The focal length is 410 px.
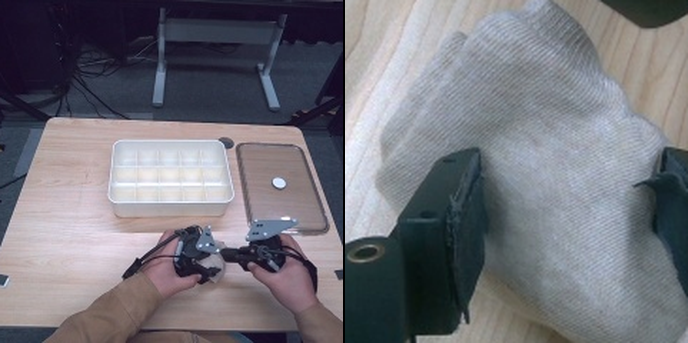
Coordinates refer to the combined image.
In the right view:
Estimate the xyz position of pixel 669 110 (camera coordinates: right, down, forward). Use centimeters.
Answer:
(5.3, -2.1, 13.8)

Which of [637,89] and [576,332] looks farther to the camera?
[637,89]

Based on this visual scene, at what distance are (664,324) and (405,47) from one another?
0.424 ft

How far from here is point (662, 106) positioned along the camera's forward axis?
13.9 cm

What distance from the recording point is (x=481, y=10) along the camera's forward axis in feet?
0.53

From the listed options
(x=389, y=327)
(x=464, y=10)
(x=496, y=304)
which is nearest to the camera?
(x=389, y=327)

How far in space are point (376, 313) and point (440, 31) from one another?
125mm

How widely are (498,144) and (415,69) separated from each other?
0.07m

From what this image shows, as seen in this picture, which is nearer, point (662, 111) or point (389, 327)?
point (389, 327)

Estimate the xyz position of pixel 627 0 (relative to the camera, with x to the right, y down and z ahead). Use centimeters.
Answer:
(2.4, -3.8, 9.0)

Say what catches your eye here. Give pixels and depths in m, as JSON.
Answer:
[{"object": "small folded beige cloth", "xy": [558, 151], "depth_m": 0.095}]

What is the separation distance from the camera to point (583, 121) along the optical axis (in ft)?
0.32

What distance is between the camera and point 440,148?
0.329 ft

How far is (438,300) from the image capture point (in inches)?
2.96

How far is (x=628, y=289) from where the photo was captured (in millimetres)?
86

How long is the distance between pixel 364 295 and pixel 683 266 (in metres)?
0.06

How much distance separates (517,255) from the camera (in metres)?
0.09

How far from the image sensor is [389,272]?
66mm
